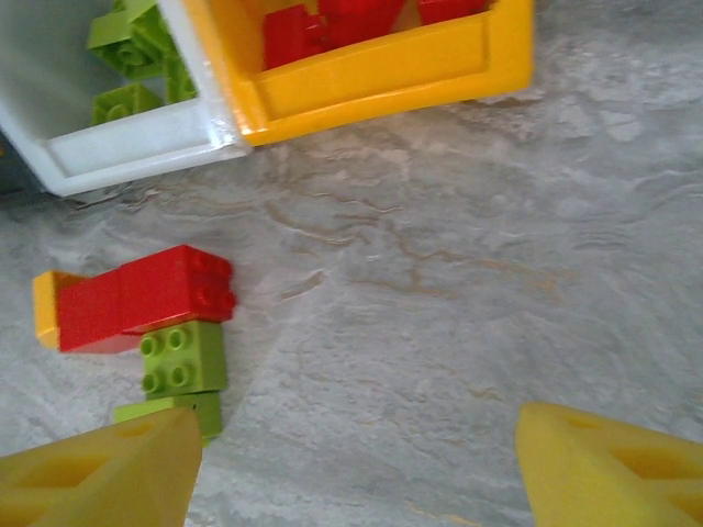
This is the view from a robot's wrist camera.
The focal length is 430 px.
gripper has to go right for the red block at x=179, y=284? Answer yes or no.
No

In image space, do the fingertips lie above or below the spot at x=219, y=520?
In the 2D image, the fingertips are above the spot at x=219, y=520.

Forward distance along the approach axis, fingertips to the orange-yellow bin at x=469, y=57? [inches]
4.1 inches from the fingertips.

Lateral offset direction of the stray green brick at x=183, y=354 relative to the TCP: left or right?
The answer is left.

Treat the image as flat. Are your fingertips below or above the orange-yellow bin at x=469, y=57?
The fingertips appear below the orange-yellow bin at x=469, y=57 in the image.

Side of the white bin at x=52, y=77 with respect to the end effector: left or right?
For the white bin at x=52, y=77, it's left.

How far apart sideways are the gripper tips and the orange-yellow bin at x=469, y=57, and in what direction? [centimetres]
About 4.2 centimetres right.

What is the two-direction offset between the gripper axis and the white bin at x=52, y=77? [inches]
Go 6.3 inches left and 2.6 inches up.

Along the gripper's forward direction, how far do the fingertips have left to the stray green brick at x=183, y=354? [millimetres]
Roughly 89 millimetres.

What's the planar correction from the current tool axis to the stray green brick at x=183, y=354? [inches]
It's 3.0 inches left and 1.9 inches down.

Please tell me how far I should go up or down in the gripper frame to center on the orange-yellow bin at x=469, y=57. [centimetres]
Shift 7.4 centimetres up.

